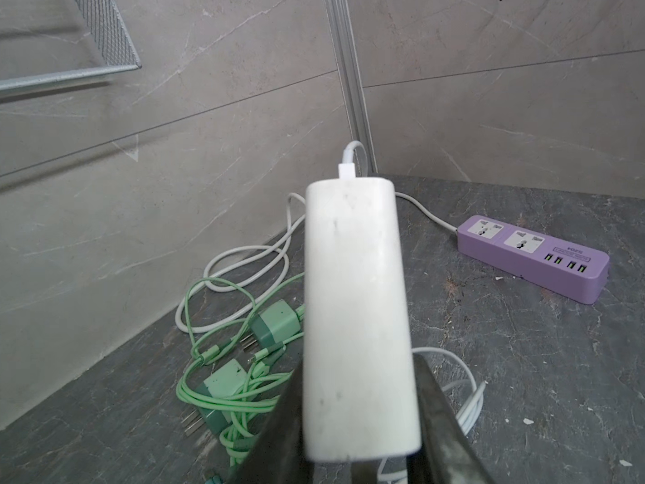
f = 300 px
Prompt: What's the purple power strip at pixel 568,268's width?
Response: 0.055m

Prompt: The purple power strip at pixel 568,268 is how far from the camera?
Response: 0.310m

